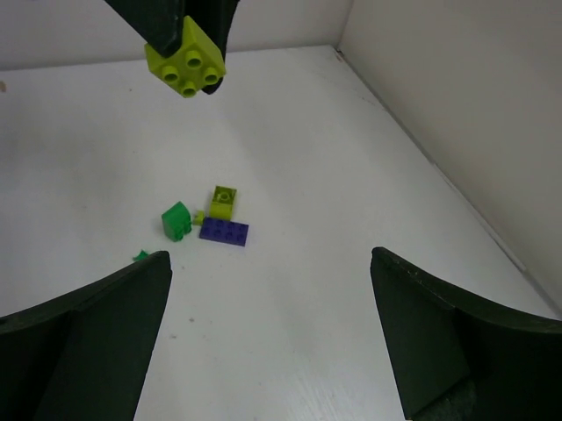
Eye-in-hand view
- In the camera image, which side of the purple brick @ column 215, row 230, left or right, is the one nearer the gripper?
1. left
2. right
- 2
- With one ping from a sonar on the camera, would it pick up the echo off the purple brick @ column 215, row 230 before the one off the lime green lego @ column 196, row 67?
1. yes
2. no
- 2
